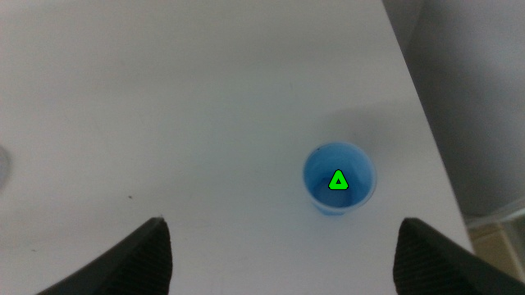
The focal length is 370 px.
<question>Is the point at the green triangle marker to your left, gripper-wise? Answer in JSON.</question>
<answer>{"value": false}</answer>
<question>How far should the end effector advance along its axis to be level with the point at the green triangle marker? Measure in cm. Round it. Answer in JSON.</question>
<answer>{"value_cm": 29}</answer>
